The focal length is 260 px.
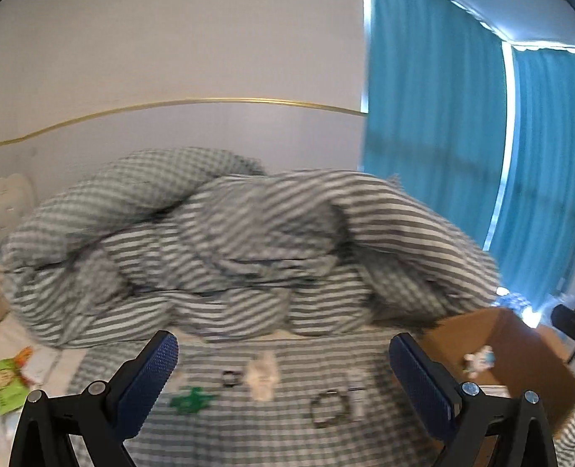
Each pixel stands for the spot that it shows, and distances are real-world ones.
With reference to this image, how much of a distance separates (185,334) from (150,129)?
1.061 metres

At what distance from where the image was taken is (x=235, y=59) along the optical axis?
3.489ft

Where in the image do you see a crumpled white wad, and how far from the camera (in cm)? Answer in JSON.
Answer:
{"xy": [263, 375], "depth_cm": 39.9}

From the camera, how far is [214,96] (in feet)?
3.666

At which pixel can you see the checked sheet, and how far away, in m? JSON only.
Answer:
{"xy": [251, 455], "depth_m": 0.267}

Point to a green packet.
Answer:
[6,386]

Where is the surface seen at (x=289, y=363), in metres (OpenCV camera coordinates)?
(0.005, 0.249, 0.455)

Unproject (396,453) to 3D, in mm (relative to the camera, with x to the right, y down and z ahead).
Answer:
(174, 332, 263)

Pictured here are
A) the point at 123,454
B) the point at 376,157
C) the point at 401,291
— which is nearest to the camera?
the point at 123,454

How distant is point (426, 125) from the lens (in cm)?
144.1

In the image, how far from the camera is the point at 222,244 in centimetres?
45.3

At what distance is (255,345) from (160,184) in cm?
37.4

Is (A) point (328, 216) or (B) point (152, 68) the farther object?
(B) point (152, 68)

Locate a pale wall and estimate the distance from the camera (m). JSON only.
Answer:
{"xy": [167, 57], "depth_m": 0.980}

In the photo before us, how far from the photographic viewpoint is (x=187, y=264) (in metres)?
0.485

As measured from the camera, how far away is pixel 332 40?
1100 mm

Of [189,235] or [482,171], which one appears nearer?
[189,235]

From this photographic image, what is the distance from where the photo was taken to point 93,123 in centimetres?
99.4

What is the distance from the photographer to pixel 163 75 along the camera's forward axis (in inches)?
39.87

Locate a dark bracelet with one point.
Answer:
(330,407)

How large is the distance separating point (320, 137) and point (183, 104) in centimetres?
72.5

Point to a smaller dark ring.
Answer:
[232, 378]

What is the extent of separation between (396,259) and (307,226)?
187 mm
